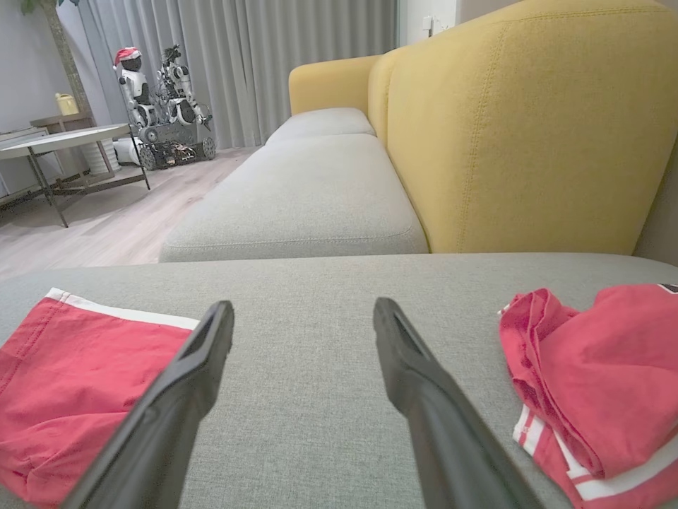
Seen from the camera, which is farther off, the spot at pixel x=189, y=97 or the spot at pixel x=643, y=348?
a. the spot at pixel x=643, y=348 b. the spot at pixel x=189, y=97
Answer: b
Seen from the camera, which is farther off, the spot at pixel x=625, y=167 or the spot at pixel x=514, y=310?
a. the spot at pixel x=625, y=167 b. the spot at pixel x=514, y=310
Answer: a
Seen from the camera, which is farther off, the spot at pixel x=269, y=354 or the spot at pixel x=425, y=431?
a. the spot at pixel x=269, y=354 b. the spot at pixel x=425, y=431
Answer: a
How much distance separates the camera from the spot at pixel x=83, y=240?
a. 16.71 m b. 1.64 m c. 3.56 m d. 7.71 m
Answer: b
